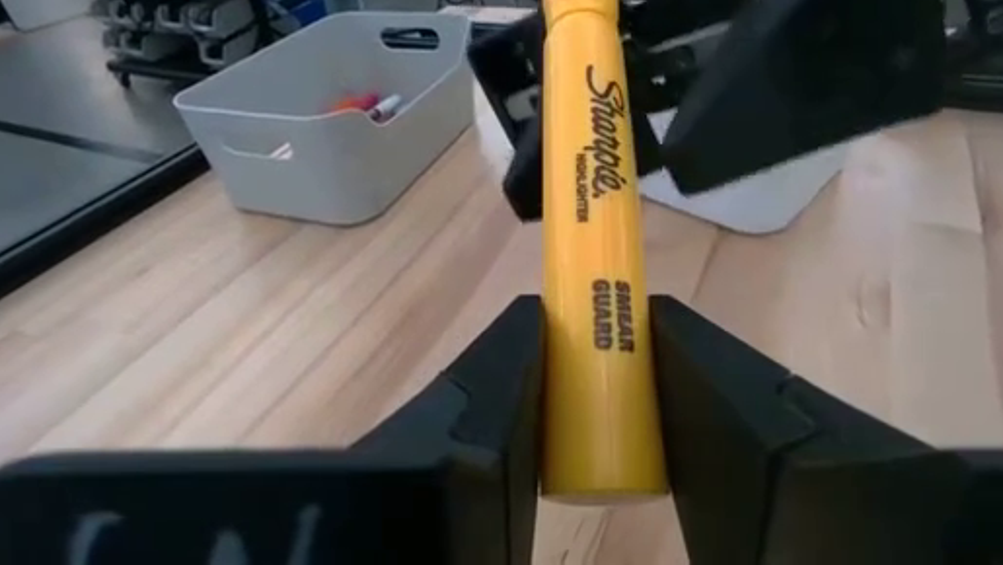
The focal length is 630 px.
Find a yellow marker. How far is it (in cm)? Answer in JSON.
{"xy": [604, 439], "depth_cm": 8.7}
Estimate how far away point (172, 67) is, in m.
3.22
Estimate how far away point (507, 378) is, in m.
0.07
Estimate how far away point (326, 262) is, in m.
0.39
